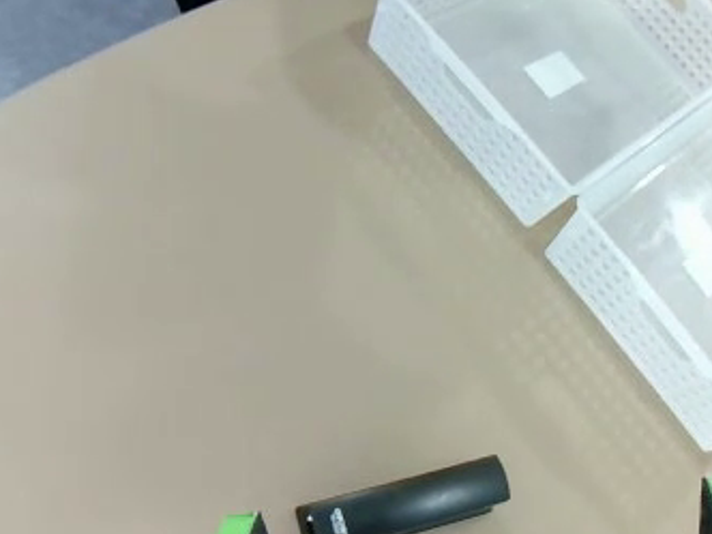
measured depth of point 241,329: 477 millimeters.
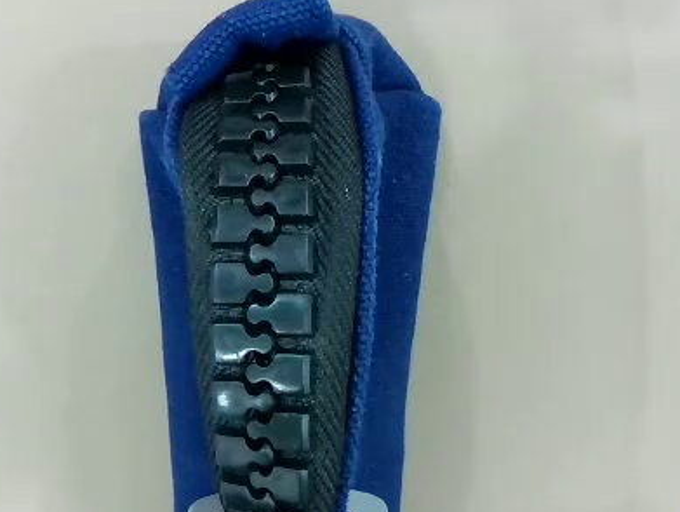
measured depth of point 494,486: 192 millimeters.
